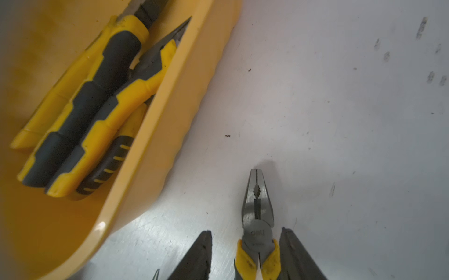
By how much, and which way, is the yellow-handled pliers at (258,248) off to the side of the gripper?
Something like 0.5in right.
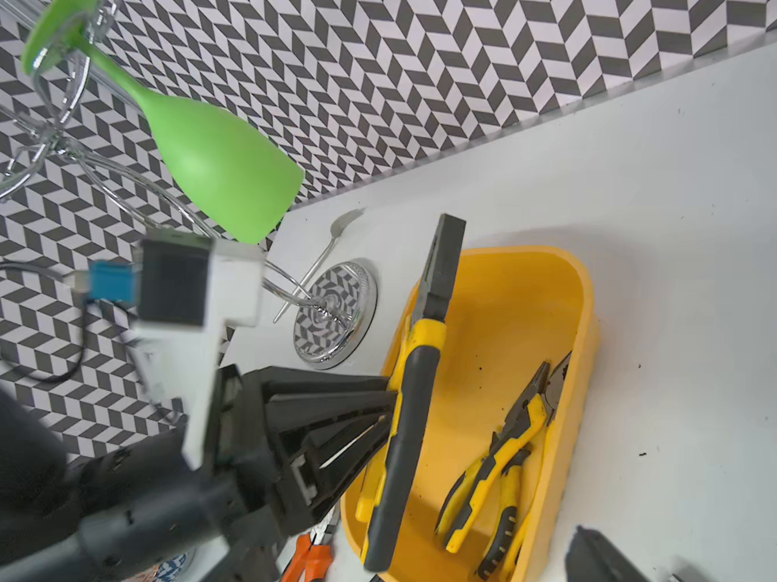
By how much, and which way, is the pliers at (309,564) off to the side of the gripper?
Something like 2.9in left.
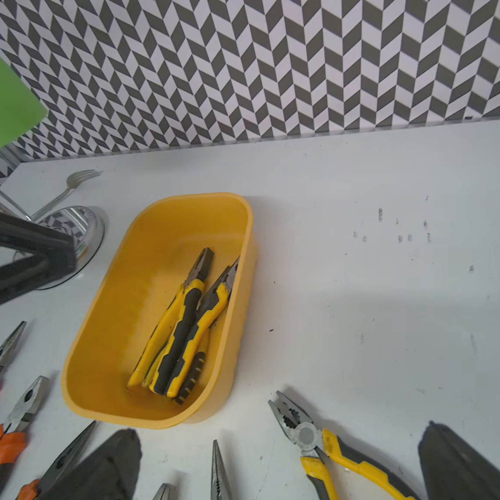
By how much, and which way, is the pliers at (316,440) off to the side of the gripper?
Something like 1.9in right.
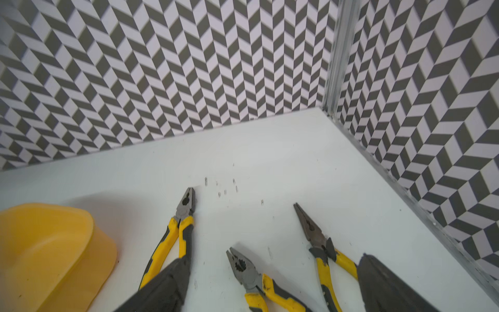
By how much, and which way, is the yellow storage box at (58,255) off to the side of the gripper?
Something like 11.7in left.
